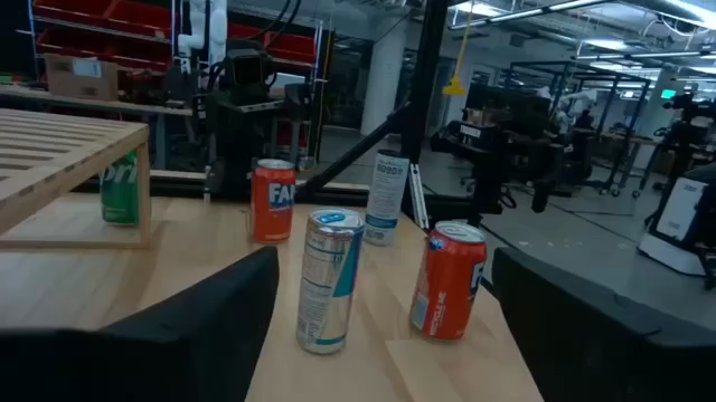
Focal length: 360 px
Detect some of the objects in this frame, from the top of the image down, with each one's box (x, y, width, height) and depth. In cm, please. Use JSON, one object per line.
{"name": "red storage bin", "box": [105, 0, 66, 38], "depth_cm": 341.3}
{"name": "red storage bin", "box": [37, 27, 77, 34], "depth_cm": 332.6}
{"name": "red storage bin", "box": [264, 31, 51, 33], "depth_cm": 393.2}
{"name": "red storage bin", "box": [109, 36, 62, 37], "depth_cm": 341.9}
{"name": "cardboard box", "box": [44, 54, 75, 46], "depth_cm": 255.9}
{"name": "wooden slatted rack", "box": [0, 109, 150, 139], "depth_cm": 26.6}
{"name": "green soda can", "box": [100, 152, 39, 74], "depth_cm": 52.2}
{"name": "orange soda can", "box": [251, 159, 44, 83], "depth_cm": 52.8}
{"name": "silver blue can", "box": [296, 209, 69, 145], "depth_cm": 31.6}
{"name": "orange soda can", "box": [409, 221, 79, 120], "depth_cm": 36.7}

